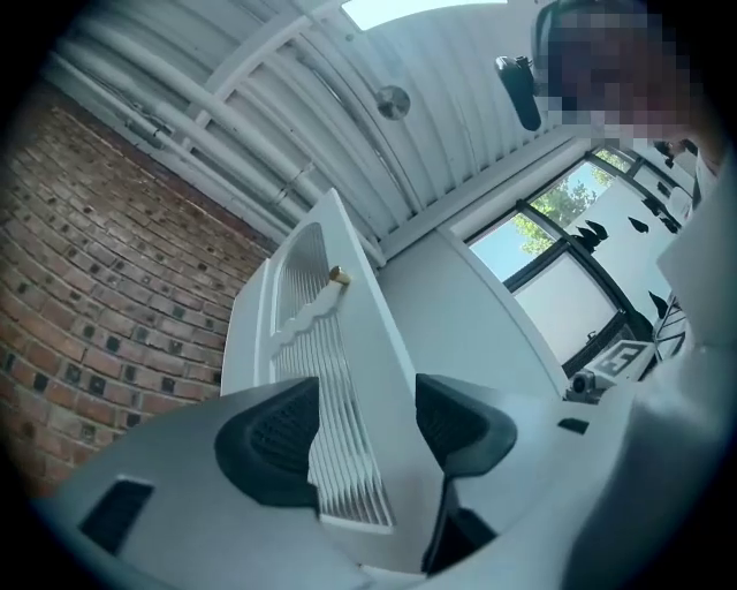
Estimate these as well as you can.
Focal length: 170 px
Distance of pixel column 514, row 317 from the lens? 1.06 metres
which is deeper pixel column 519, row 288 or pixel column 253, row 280 pixel column 519, row 288
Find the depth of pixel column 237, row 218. 0.97 metres
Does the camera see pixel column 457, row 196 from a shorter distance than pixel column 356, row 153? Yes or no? no
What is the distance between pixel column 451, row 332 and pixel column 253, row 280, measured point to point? 1.36 metres
